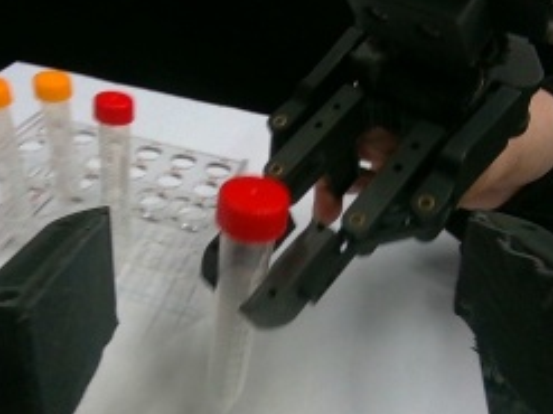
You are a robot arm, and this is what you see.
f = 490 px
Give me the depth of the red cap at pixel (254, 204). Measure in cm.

14 cm

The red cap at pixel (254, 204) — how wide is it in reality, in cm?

2 cm

